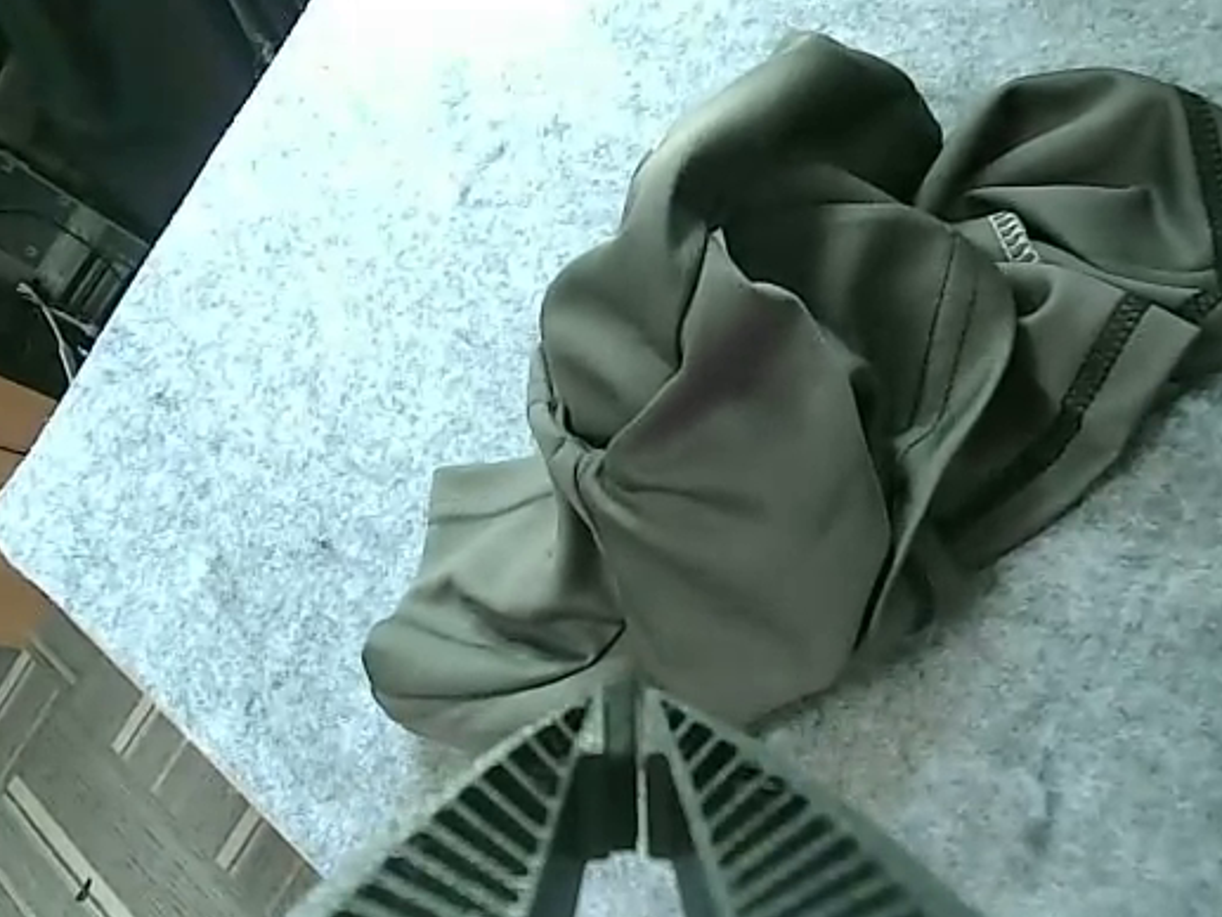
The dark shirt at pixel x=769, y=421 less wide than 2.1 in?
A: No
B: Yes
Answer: A
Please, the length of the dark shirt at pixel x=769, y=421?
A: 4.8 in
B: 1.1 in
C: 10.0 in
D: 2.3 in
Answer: C
